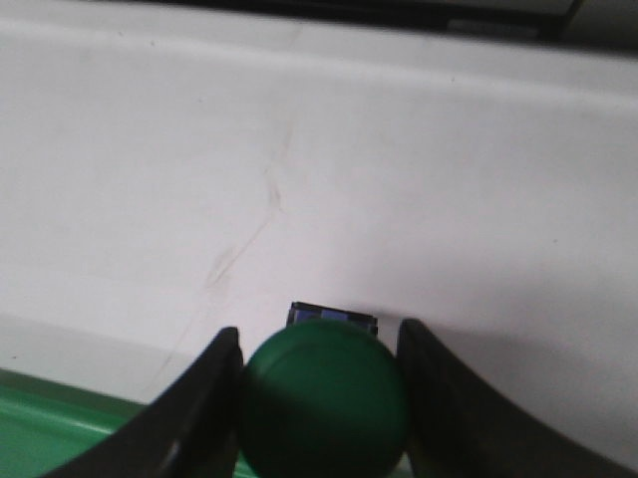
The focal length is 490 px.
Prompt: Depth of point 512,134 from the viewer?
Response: 21.8 centimetres

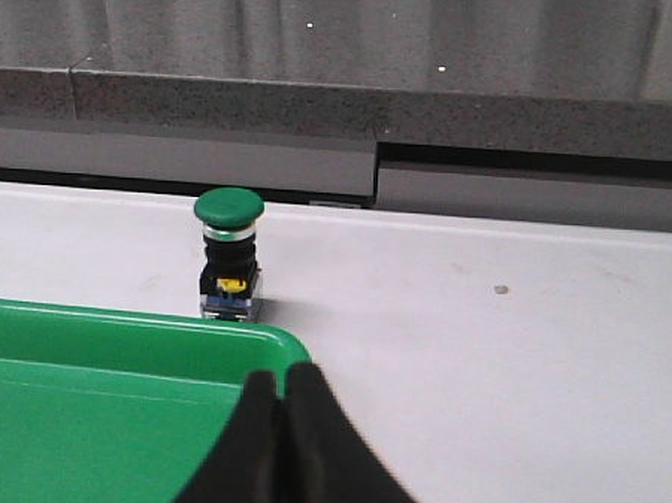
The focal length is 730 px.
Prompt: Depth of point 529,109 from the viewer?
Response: 49.5 centimetres

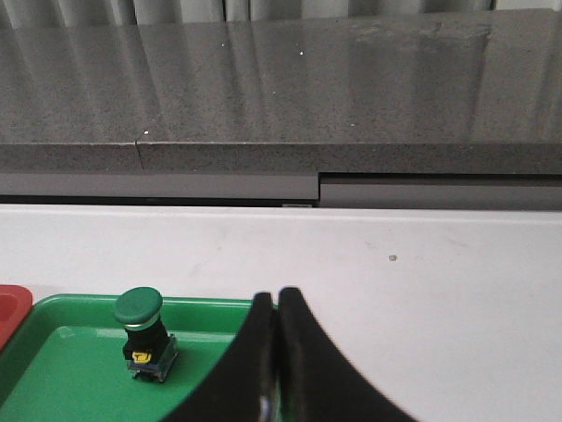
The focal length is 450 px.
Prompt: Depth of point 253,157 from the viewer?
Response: 55.1 centimetres

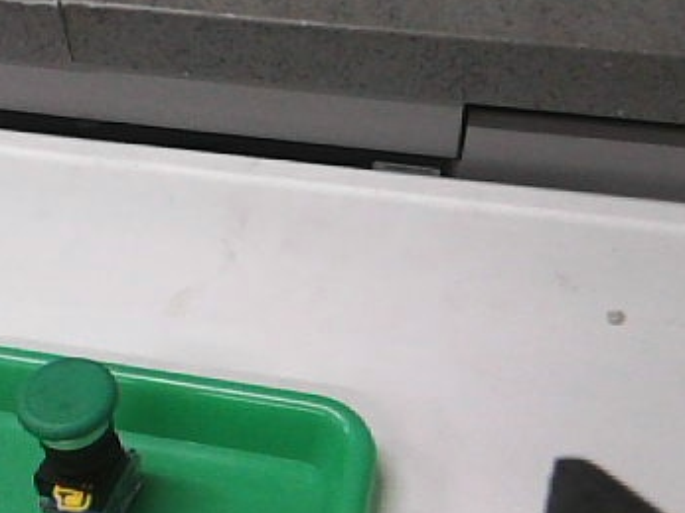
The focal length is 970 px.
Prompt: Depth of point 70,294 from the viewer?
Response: 50.1 centimetres

